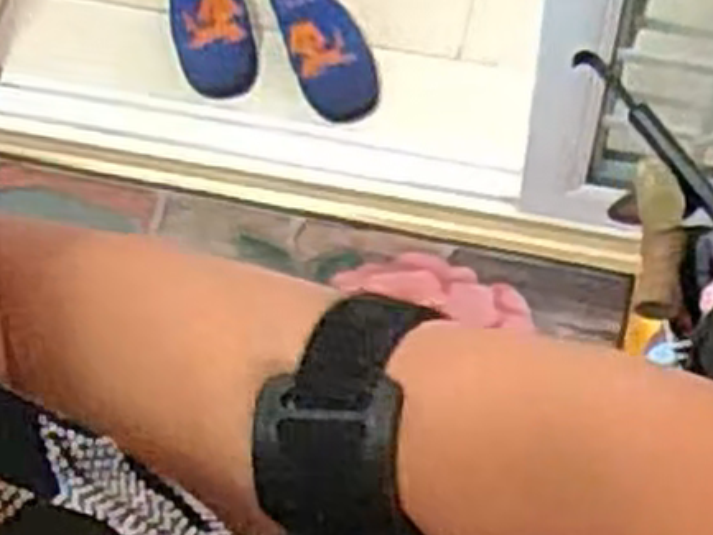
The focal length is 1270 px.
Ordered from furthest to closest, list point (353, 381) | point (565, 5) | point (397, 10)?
point (397, 10) > point (565, 5) > point (353, 381)

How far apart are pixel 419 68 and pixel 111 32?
417mm

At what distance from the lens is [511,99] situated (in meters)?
1.643

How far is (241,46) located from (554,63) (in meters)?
0.460

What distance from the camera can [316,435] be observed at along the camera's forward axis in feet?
0.946

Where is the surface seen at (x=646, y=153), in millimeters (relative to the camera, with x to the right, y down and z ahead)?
(331, -129, 1432)

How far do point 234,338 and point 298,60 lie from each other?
1.355m

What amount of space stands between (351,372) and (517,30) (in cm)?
155.4

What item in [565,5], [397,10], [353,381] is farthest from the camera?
[397,10]

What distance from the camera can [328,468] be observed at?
291 millimetres

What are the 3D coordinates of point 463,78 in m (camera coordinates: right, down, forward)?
(0.142, -0.248, 1.671)

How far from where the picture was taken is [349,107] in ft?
5.426

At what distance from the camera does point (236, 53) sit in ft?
5.491

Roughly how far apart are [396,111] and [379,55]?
87 millimetres

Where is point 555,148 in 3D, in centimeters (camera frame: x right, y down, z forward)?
(23.9, -14.2, 151.1)

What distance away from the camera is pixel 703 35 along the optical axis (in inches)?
51.86

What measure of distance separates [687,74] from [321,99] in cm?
50.4

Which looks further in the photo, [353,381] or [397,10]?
[397,10]

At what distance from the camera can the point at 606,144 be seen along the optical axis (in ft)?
4.699

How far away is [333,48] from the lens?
1643mm

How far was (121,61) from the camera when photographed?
173.4cm
